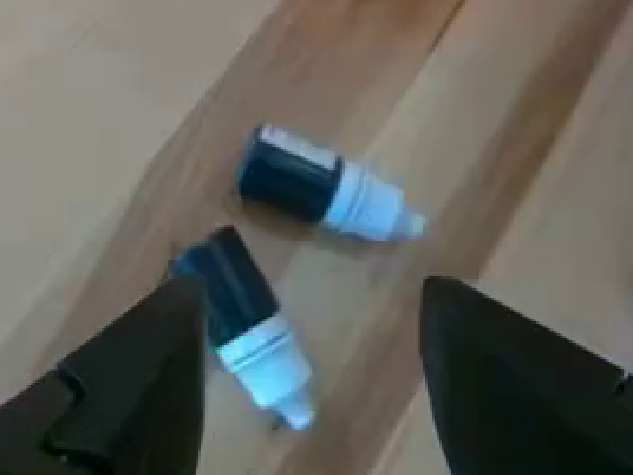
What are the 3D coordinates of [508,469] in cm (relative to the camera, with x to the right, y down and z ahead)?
(2.0, 2.4, 8.3)

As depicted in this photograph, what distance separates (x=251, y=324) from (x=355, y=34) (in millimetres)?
107

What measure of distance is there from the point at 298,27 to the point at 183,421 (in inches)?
6.83

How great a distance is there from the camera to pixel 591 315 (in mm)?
224

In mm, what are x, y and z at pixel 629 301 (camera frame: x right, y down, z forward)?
(90, 18, 229)

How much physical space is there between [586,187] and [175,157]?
0.408 feet

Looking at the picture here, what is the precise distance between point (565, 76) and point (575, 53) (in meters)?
0.011

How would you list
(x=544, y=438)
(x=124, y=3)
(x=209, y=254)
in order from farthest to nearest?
(x=124, y=3) → (x=209, y=254) → (x=544, y=438)

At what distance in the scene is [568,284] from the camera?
0.224 metres

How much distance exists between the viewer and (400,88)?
23.4cm

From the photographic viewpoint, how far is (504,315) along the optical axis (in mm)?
94

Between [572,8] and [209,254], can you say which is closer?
[209,254]

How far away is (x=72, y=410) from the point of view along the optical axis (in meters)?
0.065

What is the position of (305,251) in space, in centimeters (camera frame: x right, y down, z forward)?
(-0.3, 0.4, 21.4)

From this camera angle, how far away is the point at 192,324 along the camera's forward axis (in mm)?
88

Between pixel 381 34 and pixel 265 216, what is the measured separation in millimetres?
72

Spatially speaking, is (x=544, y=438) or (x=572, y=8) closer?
(x=544, y=438)

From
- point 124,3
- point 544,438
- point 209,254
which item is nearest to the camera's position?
point 544,438

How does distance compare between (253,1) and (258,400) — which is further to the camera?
(253,1)

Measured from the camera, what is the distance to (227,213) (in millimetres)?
214

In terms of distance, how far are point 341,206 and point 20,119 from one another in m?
0.091

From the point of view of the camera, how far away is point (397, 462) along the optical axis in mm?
210

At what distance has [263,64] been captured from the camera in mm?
229
